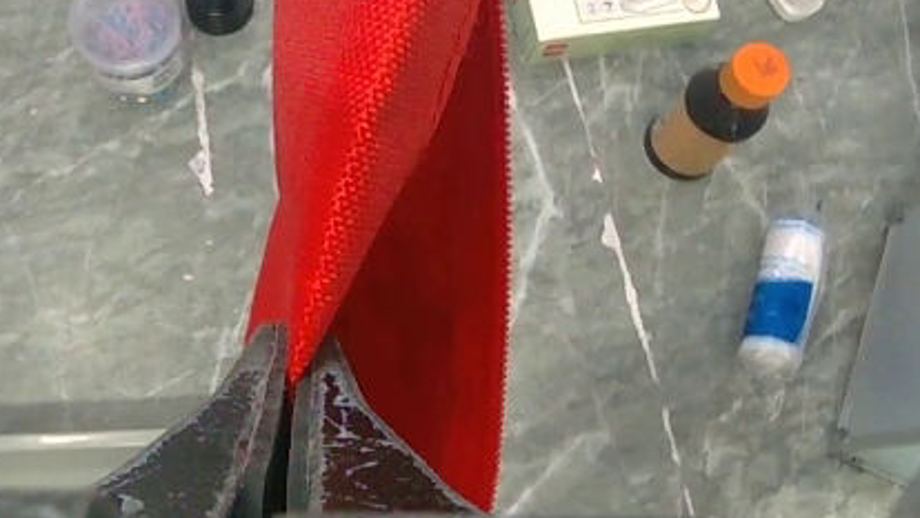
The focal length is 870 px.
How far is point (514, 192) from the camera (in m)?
0.506
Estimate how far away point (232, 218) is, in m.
0.494
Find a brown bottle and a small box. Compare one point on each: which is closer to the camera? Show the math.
Brown bottle: pixel (723, 107), depth ≈ 44.2 cm
Small box: pixel (590, 3), depth ≈ 50.4 cm
Compare the depths: 44.2 < 50.4
Answer: brown bottle
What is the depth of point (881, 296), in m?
0.485
